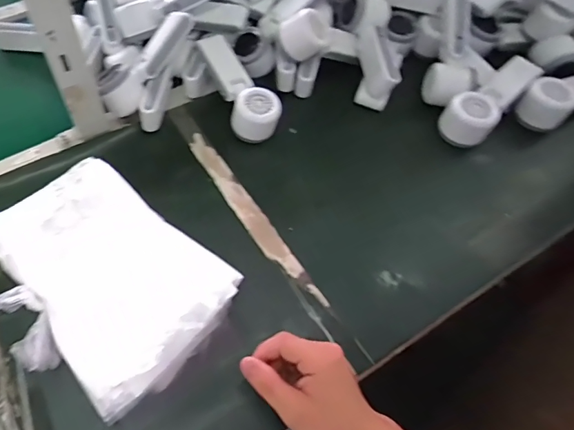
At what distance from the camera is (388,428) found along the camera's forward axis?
0.430 meters

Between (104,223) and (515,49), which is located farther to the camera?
(515,49)

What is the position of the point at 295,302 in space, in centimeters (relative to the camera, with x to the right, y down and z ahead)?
(0.3, 9.1, 50.3)

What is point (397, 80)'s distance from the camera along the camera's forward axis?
603 mm

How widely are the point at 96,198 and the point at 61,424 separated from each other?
0.718 feet

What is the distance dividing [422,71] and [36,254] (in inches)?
22.83

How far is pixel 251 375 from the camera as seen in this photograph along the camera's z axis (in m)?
0.411

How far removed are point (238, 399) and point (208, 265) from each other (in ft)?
0.419

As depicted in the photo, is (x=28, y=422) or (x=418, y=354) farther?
(x=418, y=354)

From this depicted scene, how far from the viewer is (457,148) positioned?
648 mm

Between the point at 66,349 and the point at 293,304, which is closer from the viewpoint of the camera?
the point at 66,349

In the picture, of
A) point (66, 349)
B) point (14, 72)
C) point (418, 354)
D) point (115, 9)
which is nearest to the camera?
point (66, 349)

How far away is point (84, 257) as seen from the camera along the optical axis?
0.440 meters

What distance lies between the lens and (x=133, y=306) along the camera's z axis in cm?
42.8

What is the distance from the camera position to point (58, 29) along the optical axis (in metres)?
0.408

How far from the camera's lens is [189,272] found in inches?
17.75

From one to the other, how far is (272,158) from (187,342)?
280mm

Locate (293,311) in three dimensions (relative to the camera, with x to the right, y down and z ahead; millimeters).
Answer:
(1, 99, 496)

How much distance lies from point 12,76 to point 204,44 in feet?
1.115

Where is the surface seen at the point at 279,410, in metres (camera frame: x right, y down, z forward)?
(-0.012, 0.163, 0.407)

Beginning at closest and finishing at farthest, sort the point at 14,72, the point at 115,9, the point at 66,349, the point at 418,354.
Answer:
the point at 66,349 < the point at 115,9 < the point at 14,72 < the point at 418,354

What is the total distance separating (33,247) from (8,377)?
0.125 metres

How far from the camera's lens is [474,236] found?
56.7cm
